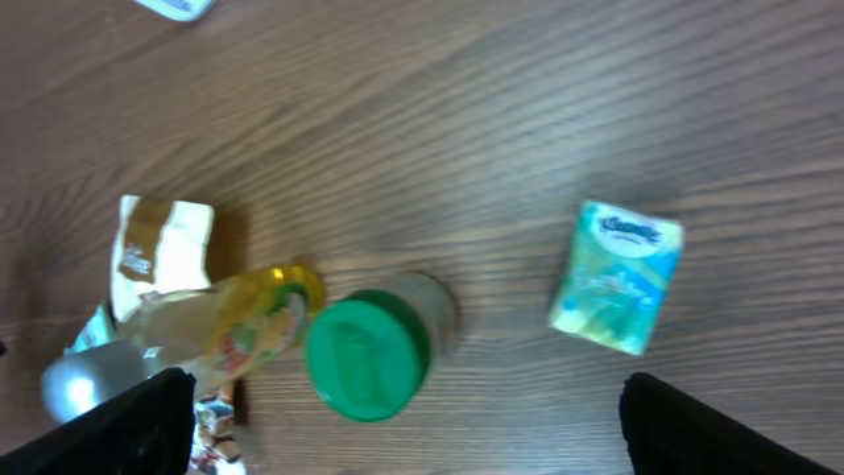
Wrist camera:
vertically in the picture, does the teal packet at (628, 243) go down or up to reach the jar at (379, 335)?
=> Down.
Where the jar is the reference, is the teal packet right or left of it in the photo?
=> Right.
